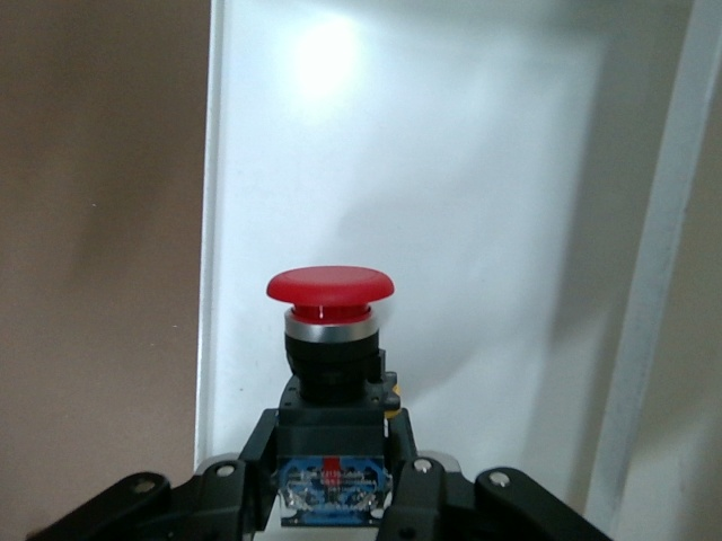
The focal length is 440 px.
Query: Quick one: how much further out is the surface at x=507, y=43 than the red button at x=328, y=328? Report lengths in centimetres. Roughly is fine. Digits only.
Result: 7
